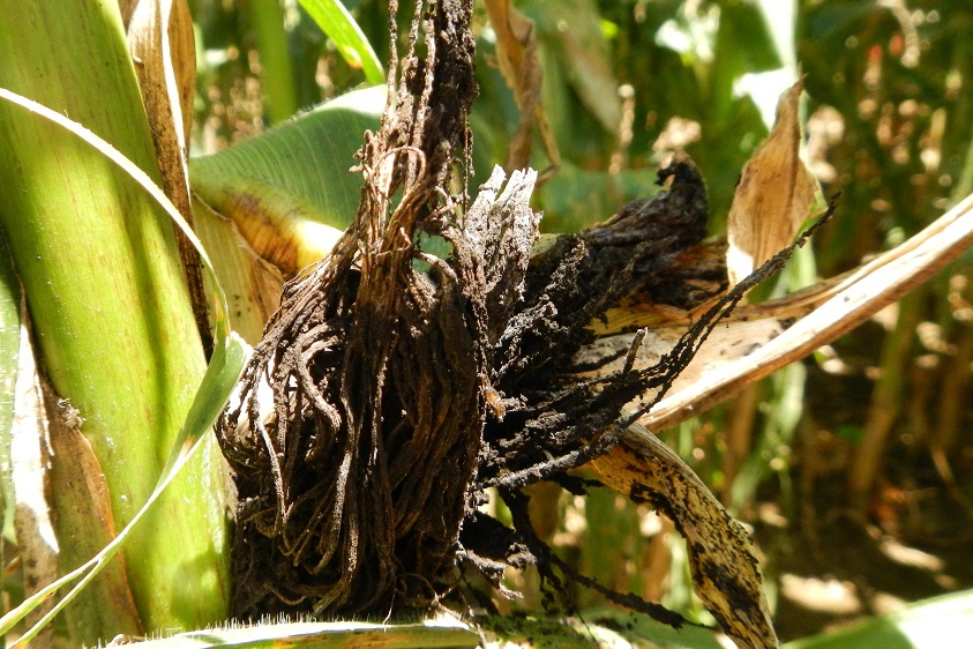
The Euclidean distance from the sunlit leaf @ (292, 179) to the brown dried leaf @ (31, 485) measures 8.3 centimetres.
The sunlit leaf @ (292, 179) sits 22.6 centimetres from the camera.
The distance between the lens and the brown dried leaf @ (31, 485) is 17.7 centimetres.
